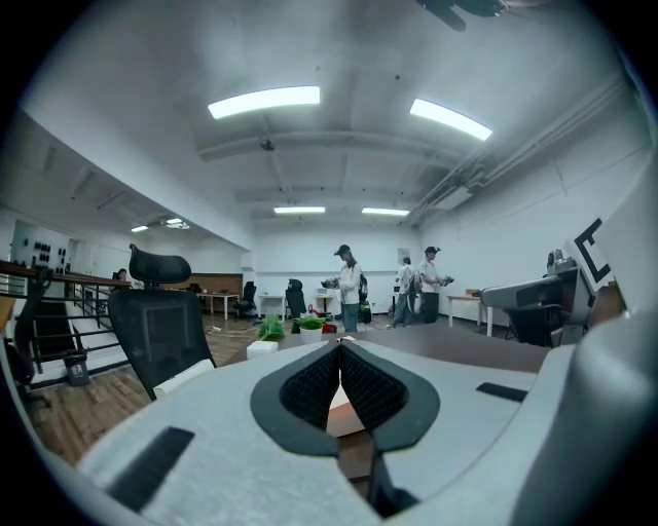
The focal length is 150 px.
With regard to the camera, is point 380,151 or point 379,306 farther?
point 379,306

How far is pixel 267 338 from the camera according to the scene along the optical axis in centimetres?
75.5

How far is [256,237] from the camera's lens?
15.647 feet

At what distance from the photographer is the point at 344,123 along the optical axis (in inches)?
80.73

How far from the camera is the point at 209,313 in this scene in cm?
434.2

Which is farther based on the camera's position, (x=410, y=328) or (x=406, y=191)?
(x=406, y=191)

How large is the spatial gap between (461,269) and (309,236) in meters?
4.345

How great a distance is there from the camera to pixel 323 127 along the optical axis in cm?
212.4

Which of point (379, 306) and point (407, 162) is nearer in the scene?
point (407, 162)

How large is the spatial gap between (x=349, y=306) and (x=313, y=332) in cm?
155.3

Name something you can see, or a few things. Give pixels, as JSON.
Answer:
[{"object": "folder", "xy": [336, 416]}]

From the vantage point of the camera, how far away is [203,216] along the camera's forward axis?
2.470 metres

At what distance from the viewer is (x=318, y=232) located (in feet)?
15.999

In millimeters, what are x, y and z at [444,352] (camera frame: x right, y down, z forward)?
(446, 364, 501)

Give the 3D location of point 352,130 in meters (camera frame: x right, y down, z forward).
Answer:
(0.304, -2.252, 2.170)

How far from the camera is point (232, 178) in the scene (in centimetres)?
299.6

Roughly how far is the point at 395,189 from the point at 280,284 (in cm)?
430.7

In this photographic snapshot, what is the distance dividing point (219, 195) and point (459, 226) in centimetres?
578.3
